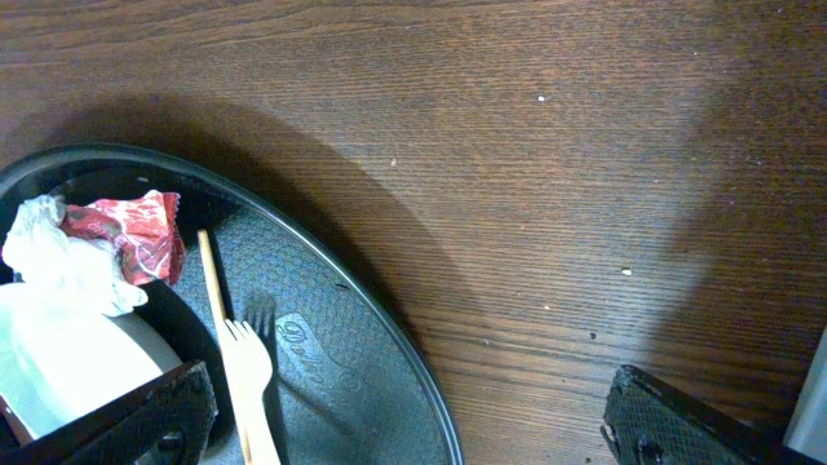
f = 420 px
### Sliding the fork at (x=251, y=362) straight sideways in the image until it meets the white tissue at (x=65, y=264), which direction would it travel: left or right?
left

### Hit the white tissue at (x=65, y=264) sideways toward the farthest side edge of the frame. Which way is that, left or right?
right

### When adding a border on one side to centre the fork at (x=251, y=362), which side is left without a border, right or left?
right

### Treated as a south-up map, would the fork at (x=251, y=362) lie to the north of the white tissue at (x=65, y=264)?
yes

